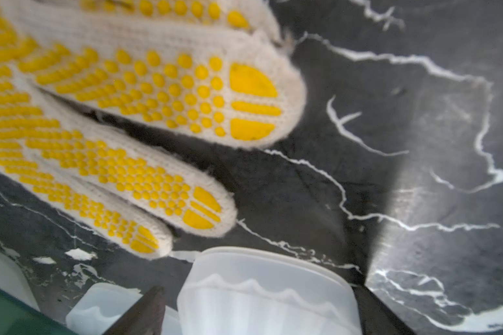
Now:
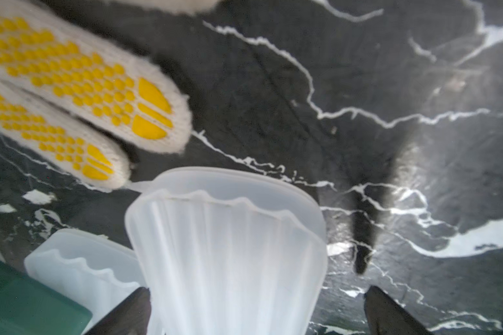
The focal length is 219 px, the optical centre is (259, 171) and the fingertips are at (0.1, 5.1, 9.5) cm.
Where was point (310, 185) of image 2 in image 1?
[337, 266]
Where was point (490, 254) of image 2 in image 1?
[502, 332]
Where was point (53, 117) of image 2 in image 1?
[112, 204]
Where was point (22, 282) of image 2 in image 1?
out of view
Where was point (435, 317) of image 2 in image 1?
out of view
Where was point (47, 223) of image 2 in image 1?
[83, 275]
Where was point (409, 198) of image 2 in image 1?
[427, 283]
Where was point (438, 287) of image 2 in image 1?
out of view
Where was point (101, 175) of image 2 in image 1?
[147, 249]
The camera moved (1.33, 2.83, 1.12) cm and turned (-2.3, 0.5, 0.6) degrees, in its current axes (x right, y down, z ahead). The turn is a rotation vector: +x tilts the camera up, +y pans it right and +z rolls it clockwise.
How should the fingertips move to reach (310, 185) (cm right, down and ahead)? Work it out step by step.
Same point in image 1: (337, 266)
Lens distortion: small, but non-square pixels can throw off triangulation
Estimated depth: about 8.2 cm
Right of the camera = (x - centre x) * depth / focal length = (310 - 259) * 8.2 / 219 = 1.9 cm
Down from the camera = (y - centre y) * depth / focal length = (185 - 171) * 8.2 / 219 = 0.5 cm
From the fingertips = (right, down, depth) - fingertips = (1.9, 0.5, 8.2) - (0.1, 5.1, 9.5) = (1.8, -4.6, -1.3) cm
Would the fingertips close on that exact spot? no
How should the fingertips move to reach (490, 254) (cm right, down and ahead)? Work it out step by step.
Same point in image 1: (502, 332)
Lens distortion: small, but non-square pixels can throw off triangulation
Estimated depth: about 8.3 cm
Right of the camera: about 8.8 cm
Down from the camera: about 3.0 cm
From the fingertips = (right, down, depth) - fingertips = (8.8, 3.0, 8.3) - (0.1, 5.1, 9.5) = (8.7, -2.1, -1.2) cm
Would the fingertips close on that exact spot? no
